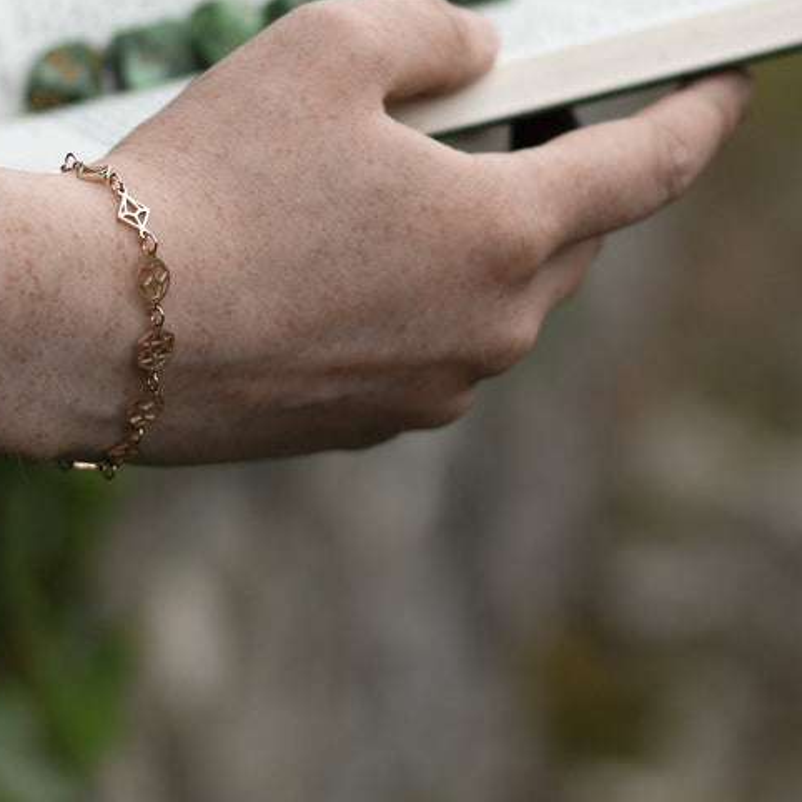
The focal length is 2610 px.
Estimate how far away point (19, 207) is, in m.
0.497
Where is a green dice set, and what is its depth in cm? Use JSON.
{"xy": [237, 29], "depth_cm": 59.5}
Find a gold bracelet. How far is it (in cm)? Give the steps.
Location: (150, 341)
Edge pixels: (107, 165), (135, 453)
Size in the image = √((135 - 107)² + (453 - 165)²) = 289 px
Real size ≈ 5.6 cm
Distance from the camera = focal length · real size / size in the image = 2610 · 5.6 / 289 = 50.6 cm
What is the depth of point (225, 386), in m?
0.526
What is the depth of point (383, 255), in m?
0.526
